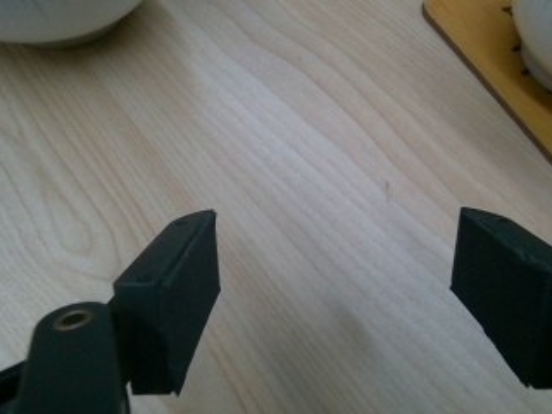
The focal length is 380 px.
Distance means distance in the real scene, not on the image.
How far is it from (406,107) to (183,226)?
130 millimetres

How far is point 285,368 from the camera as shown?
0.407ft

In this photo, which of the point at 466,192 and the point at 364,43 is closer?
the point at 466,192

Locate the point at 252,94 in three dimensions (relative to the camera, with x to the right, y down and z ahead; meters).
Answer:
(-0.010, -0.051, 0.169)

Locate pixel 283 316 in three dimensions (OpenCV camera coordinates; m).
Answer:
(0.003, 0.038, 0.131)

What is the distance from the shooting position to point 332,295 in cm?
13.5

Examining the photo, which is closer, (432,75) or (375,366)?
(375,366)

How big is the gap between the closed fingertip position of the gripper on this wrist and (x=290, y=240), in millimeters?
34

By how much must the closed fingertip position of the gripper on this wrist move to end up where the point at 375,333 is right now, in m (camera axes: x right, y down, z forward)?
(0.017, 0.038, 0.019)

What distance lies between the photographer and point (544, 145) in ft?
0.547

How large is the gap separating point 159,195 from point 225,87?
0.059 m

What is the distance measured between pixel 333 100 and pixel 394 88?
0.032 meters

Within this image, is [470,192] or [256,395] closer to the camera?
[256,395]

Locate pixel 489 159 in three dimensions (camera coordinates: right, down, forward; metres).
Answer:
(0.098, -0.022, 0.164)

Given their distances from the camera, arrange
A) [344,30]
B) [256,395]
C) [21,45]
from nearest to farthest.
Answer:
[256,395]
[21,45]
[344,30]

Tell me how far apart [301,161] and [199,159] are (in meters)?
0.041

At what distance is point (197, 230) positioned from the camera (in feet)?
0.282

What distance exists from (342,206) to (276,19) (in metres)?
0.106

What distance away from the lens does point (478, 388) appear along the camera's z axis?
4.91 inches

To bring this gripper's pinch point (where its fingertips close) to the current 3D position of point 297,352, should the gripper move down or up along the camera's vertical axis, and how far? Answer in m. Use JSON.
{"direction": "down", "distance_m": 0.043}

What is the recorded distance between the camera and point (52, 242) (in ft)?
0.447

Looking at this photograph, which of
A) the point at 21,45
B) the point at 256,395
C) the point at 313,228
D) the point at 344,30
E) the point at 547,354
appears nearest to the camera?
the point at 547,354

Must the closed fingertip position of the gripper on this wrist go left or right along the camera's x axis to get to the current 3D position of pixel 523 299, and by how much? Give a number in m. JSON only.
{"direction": "right", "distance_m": 0.029}

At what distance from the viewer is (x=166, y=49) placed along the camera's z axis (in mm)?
176

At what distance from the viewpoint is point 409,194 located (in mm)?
154

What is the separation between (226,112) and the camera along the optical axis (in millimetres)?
164

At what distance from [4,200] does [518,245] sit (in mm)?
161
